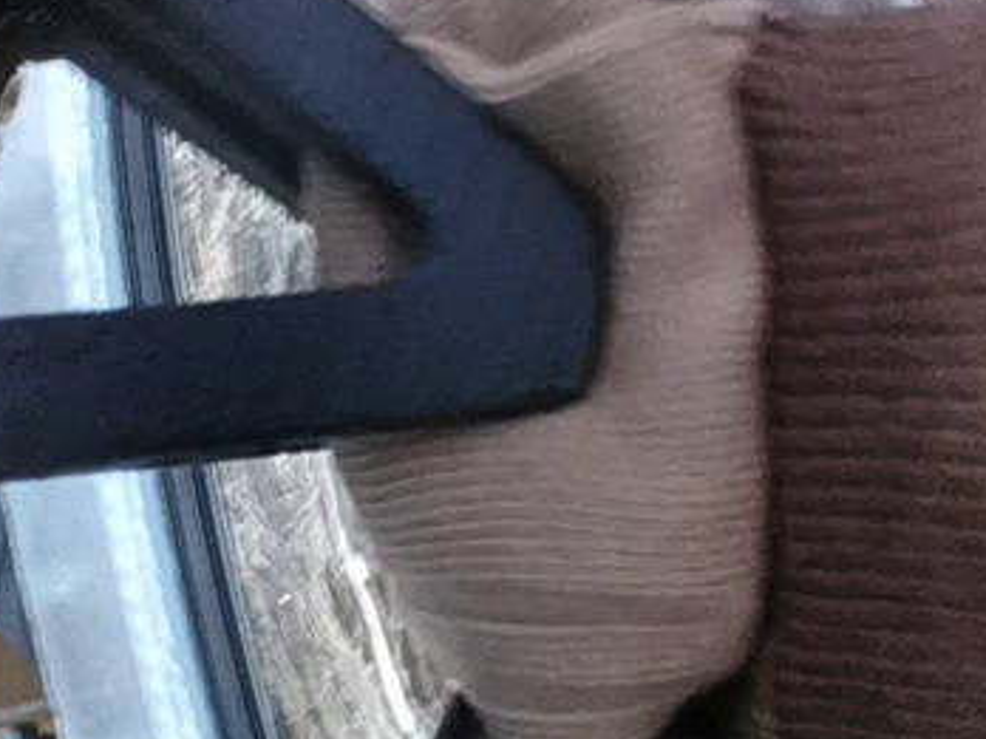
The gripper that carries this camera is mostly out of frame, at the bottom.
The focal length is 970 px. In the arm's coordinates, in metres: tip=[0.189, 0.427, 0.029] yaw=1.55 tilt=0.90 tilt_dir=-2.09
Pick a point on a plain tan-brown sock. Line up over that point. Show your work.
Plain tan-brown sock: at (565, 474)
Where the gripper would land: (722, 662)
Gap right in the picture ≈ 0.004 m
Gap up in the picture ≈ 0.026 m
Picture right, in the arm's axes = (cos(yaw), sin(yaw)) = (cos(1.55), sin(1.55)) = (0.021, 1.000)
Picture up, in the arm's axes = (-sin(yaw), cos(yaw)) = (-1.000, 0.021)
Move = gap right × picture right + gap up × picture up = 0.004 × (0.021, 1.000) + 0.026 × (-1.000, 0.021) = (-0.026, 0.005) m
Target = tip + move = (0.189, 0.427) + (-0.026, 0.005) = (0.163, 0.432) m
Distance to move = √((-0.026)² + 0.005²) = 0.026 m
Lined up before moving (within 0.02 m)? 0.026 ≥ 0.02, so no
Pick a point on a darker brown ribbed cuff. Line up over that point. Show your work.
Darker brown ribbed cuff: at (947, 445)
Where the gripper would land: (722, 662)
Gap right in the picture ≈ 0.025 m
Gap up in the picture ≈ 0.030 m
Picture right, in the arm's axes = (cos(yaw), sin(yaw)) = (cos(1.55), sin(1.55)) = (0.021, 1.000)
Picture up, in the arm's axes = (-sin(yaw), cos(yaw)) = (-1.000, 0.021)
Move = gap right × picture right + gap up × picture up = 0.025 × (0.021, 1.000) + 0.030 × (-1.000, 0.021) = (-0.029, 0.026) m
Target = tip + move = (0.189, 0.427) + (-0.029, 0.026) = (0.160, 0.453) m
Distance to move = √((-0.029)² + 0.026²) = 0.039 m
Lined up before moving (within 0.02 m)? 0.039 ≥ 0.02, so no
